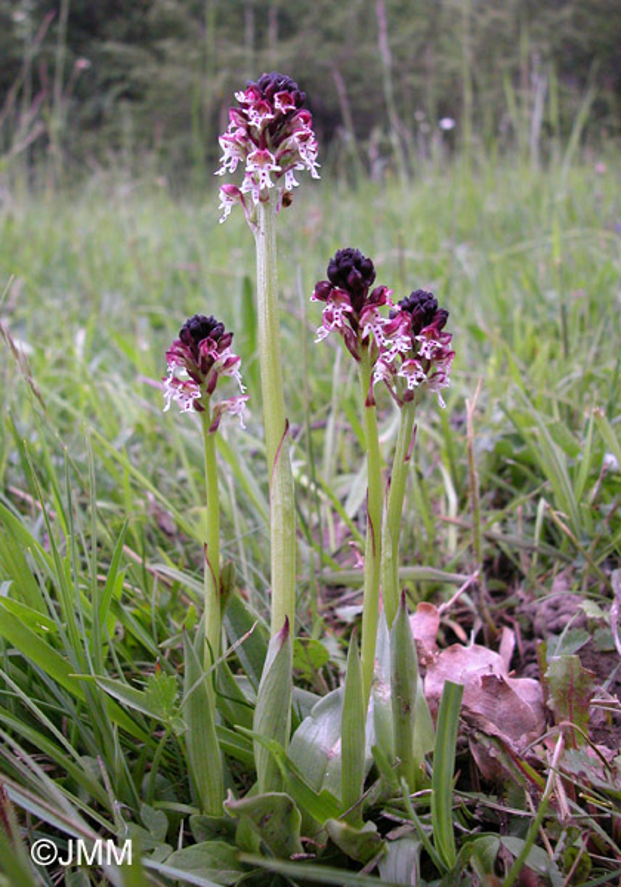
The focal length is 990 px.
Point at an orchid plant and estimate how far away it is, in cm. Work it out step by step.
Position in the image: (383, 362)
Edges: (289, 79), (318, 835)
Size in pixels = sqrt((318 - 289)^2 + (835 - 79)^2) = 757 px
Physical size ≈ 17.9 cm
Depth = focal length * physical size / size in pixels = 990 * 17.9 / 757 = 23.4 cm
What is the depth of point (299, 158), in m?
0.234
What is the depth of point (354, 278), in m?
0.225
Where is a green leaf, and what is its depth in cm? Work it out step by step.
Position in the image: (408, 701)
Edges: (401, 596), (414, 790)
Size in pixels = sqrt((414 - 401)^2 + (790 - 596)^2) = 194 px
Physical size ≈ 4.6 cm
Depth = focal length * physical size / size in pixels = 990 * 4.6 / 194 = 23.5 cm
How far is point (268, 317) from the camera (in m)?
0.238
